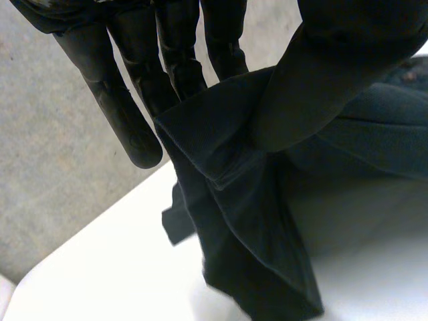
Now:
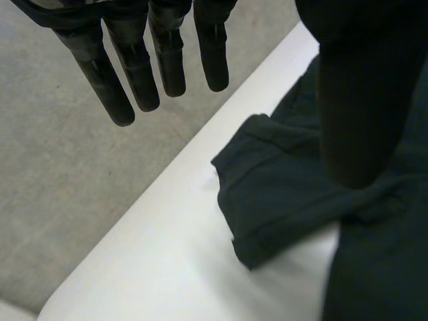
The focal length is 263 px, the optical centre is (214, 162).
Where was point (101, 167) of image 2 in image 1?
[107, 145]
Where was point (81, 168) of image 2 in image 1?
[87, 142]
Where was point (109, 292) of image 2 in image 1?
[92, 272]
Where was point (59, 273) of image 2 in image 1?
[46, 245]
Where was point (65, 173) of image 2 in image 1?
[71, 145]
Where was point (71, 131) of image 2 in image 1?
[84, 103]
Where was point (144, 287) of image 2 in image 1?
[128, 273]
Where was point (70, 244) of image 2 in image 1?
[63, 218]
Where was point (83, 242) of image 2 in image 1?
[76, 218]
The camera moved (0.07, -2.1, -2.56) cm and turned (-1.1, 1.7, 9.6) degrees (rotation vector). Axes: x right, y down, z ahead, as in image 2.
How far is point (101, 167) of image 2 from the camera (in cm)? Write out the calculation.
Match in image 1: (107, 145)
Lens distortion: small
Corrected for the turn = (107, 145) rotated by (1.1, -1.7, -9.6) degrees = (96, 159)
Parallax in y = 159 - 167 = -8 px, too small to triangulate
Estimated depth ≈ 64.9 cm
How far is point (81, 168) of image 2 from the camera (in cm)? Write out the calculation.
Match in image 1: (87, 142)
Lens distortion: small
Corrected for the turn = (87, 142) rotated by (1.1, -1.7, -9.6) degrees = (75, 159)
Parallax in y = 159 - 168 = -9 px, too small to triangulate
Estimated depth ≈ 62.8 cm
